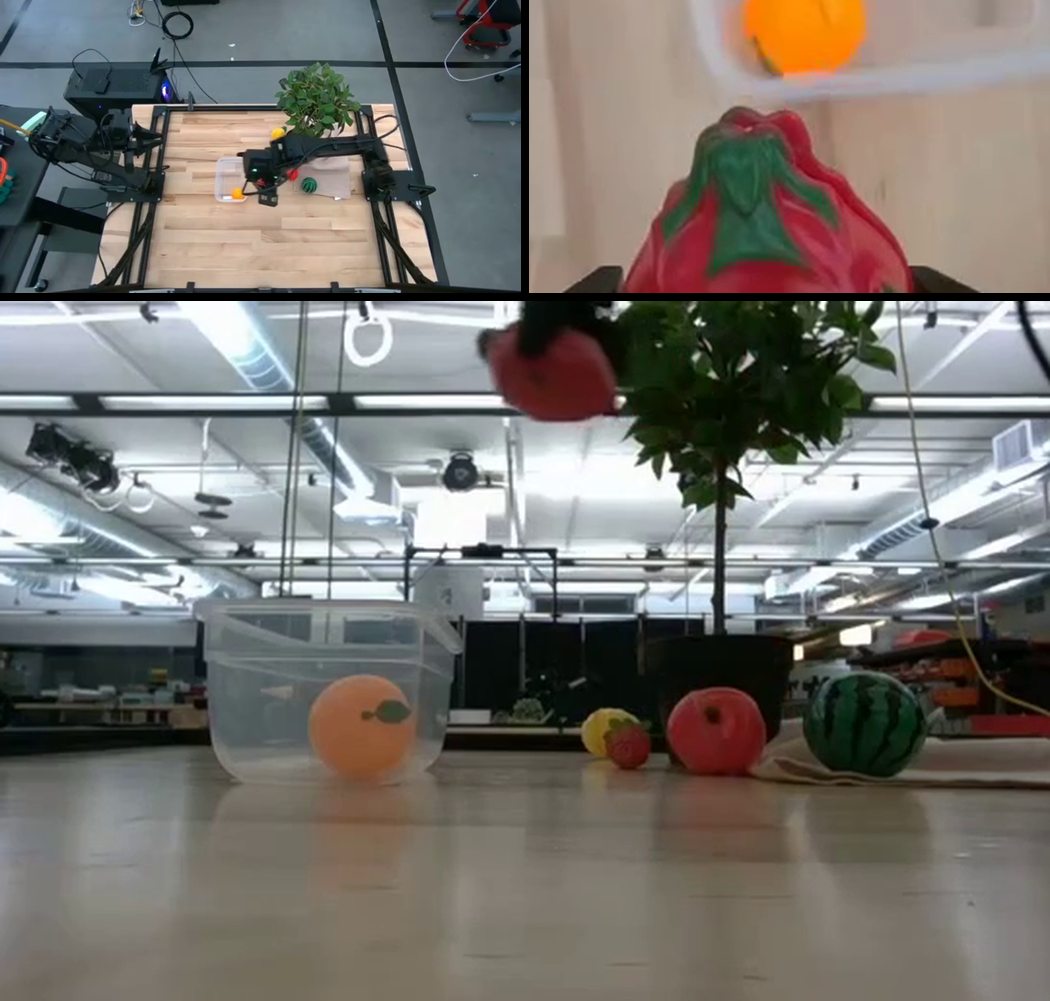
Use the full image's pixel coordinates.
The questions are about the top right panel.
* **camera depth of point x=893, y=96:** 31 centimetres
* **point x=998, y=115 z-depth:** 31 centimetres
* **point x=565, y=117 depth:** 31 centimetres
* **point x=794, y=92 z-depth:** 31 centimetres
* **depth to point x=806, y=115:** 31 centimetres
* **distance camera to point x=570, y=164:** 31 centimetres
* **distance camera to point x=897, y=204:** 31 centimetres
